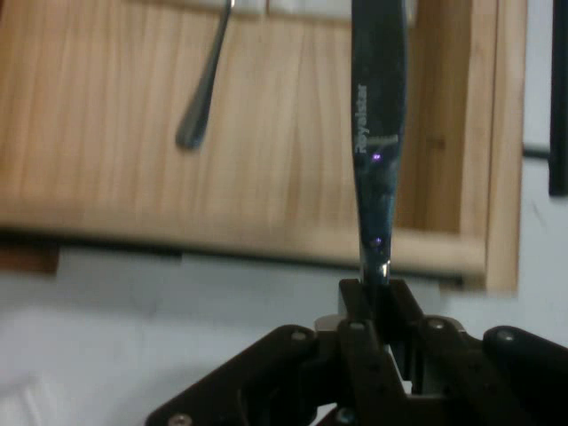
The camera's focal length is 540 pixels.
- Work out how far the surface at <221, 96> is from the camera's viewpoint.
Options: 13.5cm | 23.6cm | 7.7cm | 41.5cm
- 41.5cm
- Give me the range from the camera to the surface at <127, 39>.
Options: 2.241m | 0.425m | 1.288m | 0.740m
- 0.425m
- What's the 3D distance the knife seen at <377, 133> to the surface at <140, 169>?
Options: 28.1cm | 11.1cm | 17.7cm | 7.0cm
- 28.1cm
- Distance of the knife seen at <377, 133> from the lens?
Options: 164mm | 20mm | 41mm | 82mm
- 164mm
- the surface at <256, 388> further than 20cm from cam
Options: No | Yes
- No
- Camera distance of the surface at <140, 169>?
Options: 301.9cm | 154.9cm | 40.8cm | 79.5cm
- 40.8cm
